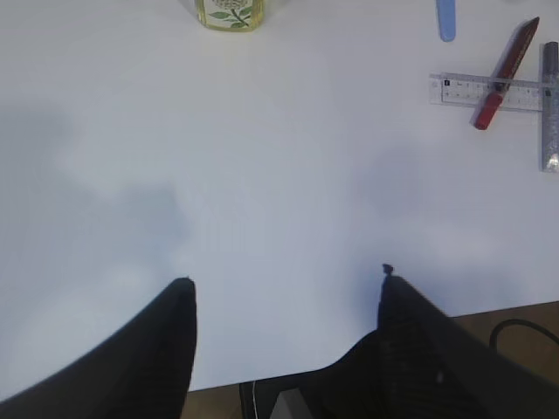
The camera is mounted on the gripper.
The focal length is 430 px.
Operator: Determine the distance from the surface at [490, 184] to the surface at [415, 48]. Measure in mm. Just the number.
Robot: 146
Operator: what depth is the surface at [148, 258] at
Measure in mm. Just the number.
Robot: 350
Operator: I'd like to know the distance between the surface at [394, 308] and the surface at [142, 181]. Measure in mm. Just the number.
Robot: 295
